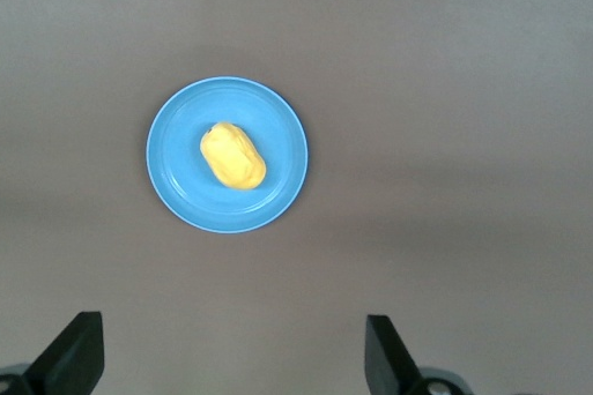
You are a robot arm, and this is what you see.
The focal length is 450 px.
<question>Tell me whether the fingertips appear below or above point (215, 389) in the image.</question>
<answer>Above.</answer>
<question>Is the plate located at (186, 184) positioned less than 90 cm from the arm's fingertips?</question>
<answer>Yes.</answer>
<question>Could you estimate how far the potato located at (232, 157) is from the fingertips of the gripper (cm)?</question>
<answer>36.7 cm.</answer>
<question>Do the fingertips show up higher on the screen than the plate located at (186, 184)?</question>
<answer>No.</answer>
